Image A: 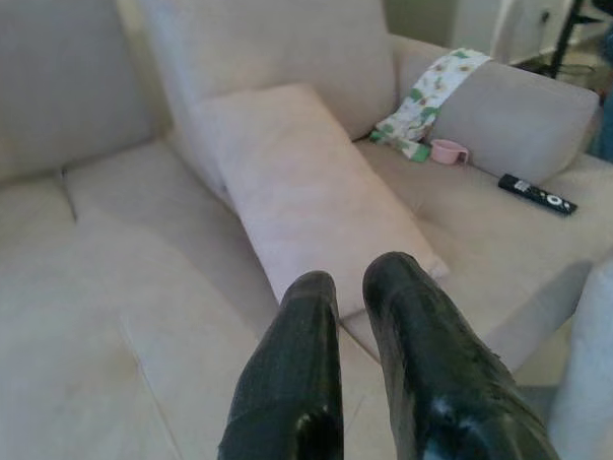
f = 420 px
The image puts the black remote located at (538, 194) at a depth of 896 mm.
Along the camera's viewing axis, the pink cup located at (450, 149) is 1005 mm out.
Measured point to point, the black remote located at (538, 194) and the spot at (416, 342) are 969 mm apart.
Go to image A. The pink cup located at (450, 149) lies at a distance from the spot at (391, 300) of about 1006 mm.
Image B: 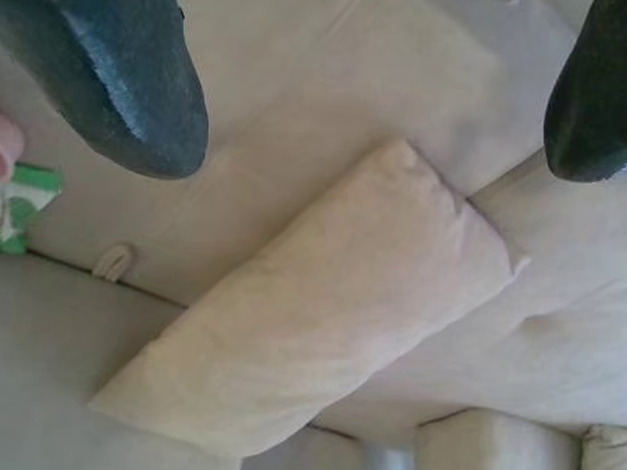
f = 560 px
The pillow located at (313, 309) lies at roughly 679 mm from the camera.
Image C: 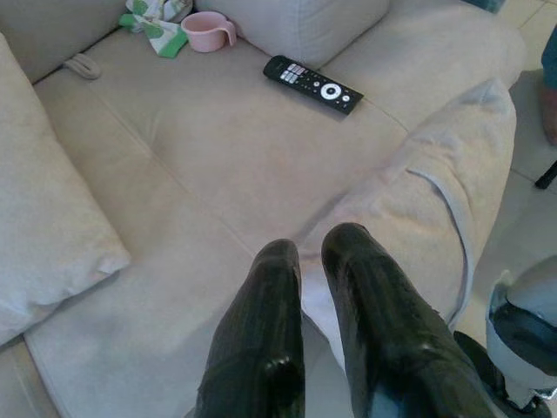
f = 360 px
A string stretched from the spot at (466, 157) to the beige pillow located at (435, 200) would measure 56 mm.
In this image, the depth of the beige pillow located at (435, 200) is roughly 311 mm.
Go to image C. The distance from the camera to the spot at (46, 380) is 432 mm.
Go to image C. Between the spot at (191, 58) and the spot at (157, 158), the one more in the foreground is the spot at (157, 158).
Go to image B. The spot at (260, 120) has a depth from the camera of 582 mm.
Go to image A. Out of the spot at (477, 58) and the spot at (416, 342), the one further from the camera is the spot at (477, 58).
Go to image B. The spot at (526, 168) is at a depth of 631 mm.
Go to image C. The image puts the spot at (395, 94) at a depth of 530 mm.
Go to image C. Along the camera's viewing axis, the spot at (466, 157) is 324 mm out.
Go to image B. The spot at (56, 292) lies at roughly 888 mm from the camera.
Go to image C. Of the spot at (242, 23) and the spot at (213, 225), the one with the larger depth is the spot at (242, 23).
